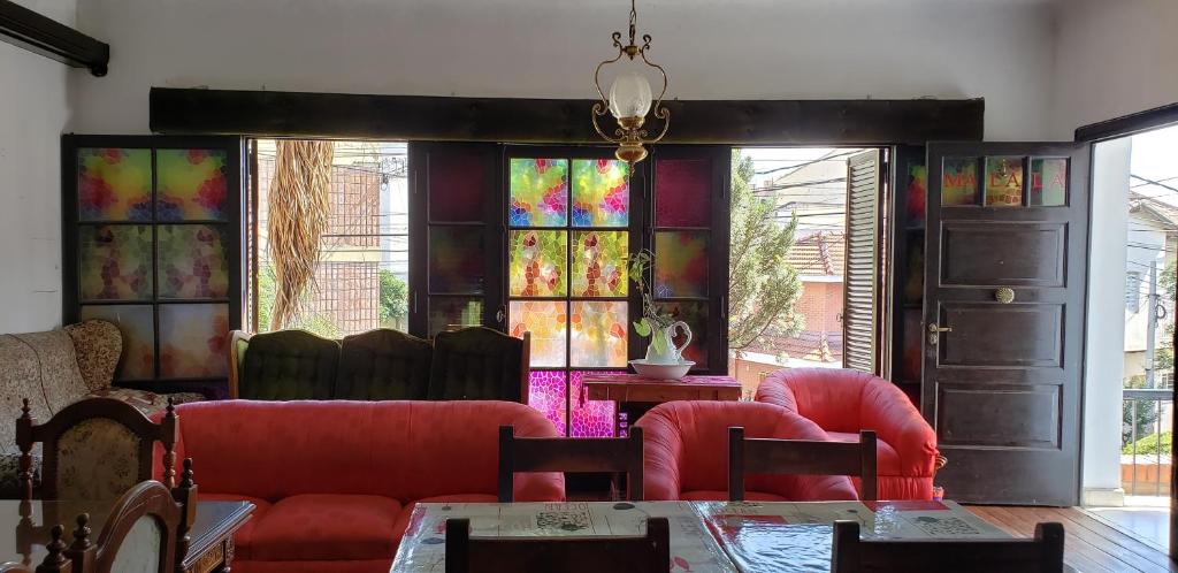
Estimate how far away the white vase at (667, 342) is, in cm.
425.0
